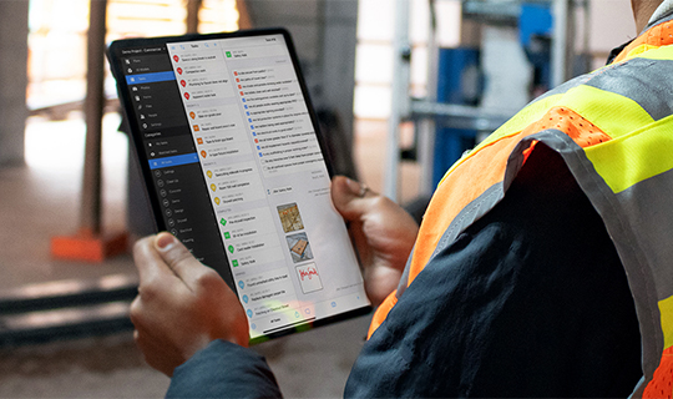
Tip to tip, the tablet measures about 287 millimetres.
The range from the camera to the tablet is 781 millimetres.
